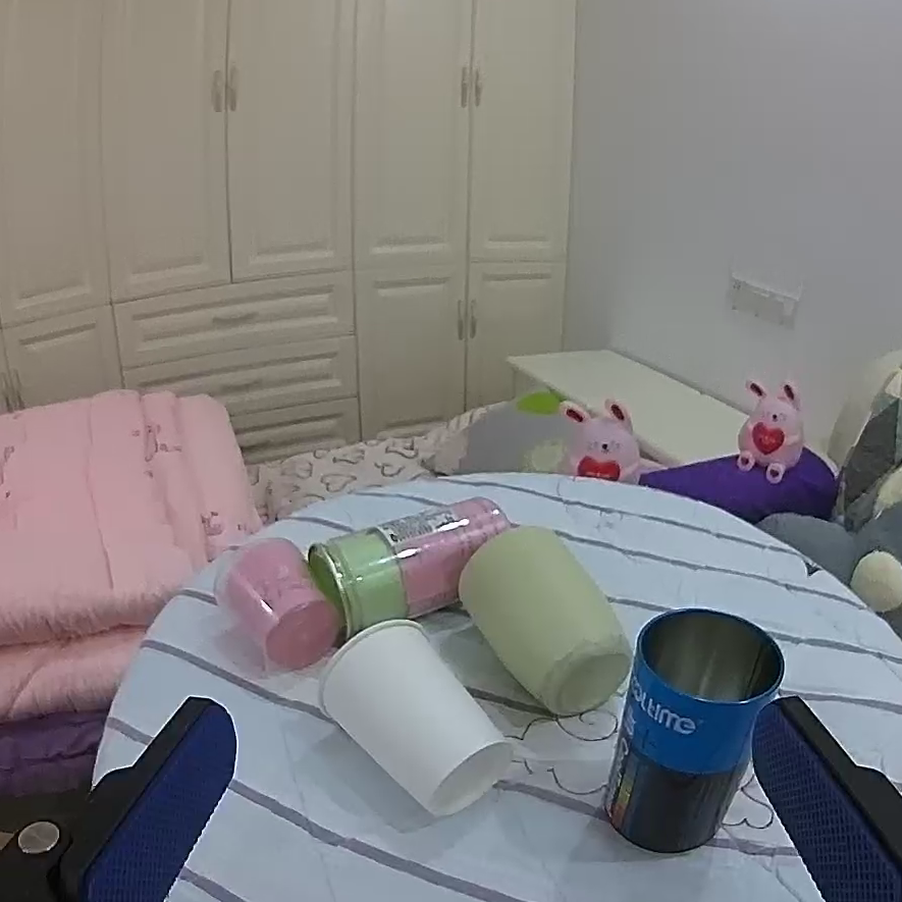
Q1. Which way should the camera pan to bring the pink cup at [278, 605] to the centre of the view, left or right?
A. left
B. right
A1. A.

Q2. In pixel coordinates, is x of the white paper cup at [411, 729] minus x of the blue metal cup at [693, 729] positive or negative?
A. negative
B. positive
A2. A.

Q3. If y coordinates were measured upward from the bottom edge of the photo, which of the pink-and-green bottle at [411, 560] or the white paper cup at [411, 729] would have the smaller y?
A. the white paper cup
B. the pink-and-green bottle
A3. A.

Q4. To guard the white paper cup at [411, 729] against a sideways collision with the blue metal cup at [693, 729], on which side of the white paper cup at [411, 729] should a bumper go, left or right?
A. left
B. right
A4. B.

